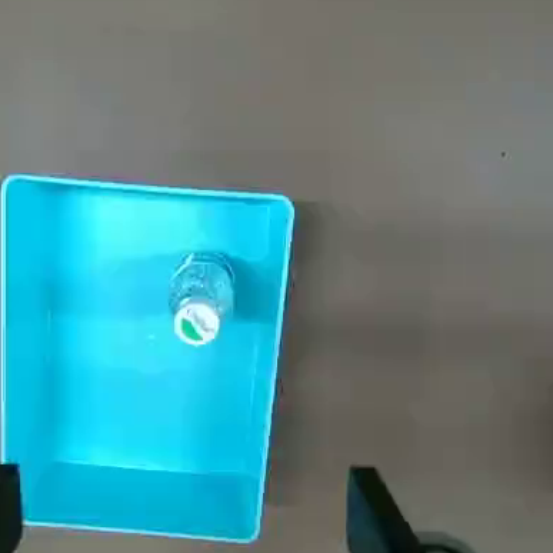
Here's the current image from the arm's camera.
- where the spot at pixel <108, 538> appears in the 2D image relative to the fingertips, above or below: below
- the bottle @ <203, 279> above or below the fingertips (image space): above
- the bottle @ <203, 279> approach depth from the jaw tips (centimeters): 30.6
